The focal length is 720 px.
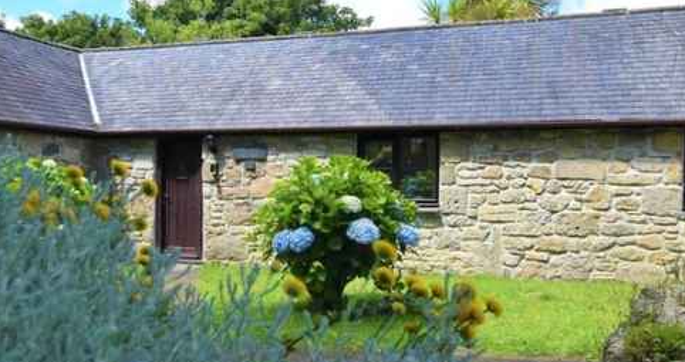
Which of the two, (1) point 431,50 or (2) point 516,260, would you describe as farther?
(1) point 431,50

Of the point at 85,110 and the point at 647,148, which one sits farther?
the point at 85,110

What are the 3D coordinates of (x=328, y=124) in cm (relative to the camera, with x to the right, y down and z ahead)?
(-22, -90, 1137)

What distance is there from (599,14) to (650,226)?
4.13 meters

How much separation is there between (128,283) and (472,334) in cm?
88

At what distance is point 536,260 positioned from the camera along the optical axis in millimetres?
10790

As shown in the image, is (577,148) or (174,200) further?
(174,200)

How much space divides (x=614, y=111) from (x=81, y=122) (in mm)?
8606

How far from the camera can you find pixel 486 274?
35.9 ft

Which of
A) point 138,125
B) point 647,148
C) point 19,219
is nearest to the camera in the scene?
point 19,219

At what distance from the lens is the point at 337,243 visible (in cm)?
728

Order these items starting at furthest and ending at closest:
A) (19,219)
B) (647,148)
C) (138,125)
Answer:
(138,125), (647,148), (19,219)

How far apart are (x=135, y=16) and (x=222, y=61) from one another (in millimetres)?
18417

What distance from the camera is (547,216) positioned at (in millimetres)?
10707

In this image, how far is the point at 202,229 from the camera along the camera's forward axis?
1253 centimetres

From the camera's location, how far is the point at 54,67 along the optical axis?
13.6 meters

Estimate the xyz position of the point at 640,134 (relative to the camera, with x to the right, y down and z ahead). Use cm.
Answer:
(422, -67, 1037)

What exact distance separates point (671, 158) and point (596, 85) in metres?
1.55

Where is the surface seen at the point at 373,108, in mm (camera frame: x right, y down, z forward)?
(488, -1173, 11610)

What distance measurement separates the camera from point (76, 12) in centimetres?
2896

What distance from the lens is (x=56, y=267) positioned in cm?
134

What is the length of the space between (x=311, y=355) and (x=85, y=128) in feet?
37.8

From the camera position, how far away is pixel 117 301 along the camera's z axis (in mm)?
1389
